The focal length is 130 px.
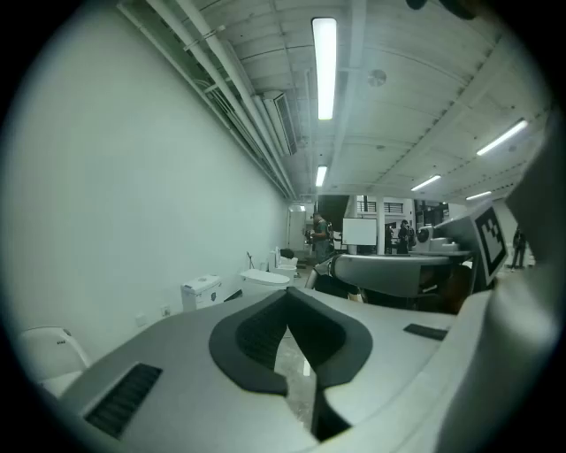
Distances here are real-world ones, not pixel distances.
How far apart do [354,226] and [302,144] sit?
7.682 ft

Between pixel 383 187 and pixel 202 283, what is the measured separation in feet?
14.29

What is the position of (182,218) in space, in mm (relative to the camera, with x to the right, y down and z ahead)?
(-826, -60, 950)

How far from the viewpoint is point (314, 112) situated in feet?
4.43

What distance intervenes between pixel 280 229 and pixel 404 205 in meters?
3.75

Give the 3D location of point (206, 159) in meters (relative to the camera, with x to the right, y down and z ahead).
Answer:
(-0.755, -0.662, 1.139)

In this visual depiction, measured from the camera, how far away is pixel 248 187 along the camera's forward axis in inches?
78.77

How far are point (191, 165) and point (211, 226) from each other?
61.7cm

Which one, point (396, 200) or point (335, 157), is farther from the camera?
point (396, 200)

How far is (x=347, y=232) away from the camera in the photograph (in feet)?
10.55

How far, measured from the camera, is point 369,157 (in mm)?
2134

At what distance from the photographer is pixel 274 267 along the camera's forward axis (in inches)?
91.09

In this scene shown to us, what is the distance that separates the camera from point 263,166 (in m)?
2.35

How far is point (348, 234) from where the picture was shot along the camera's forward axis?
10.494 ft

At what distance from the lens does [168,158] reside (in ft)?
2.49

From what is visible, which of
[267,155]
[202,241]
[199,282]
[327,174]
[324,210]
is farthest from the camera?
[324,210]

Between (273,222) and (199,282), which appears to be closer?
(199,282)
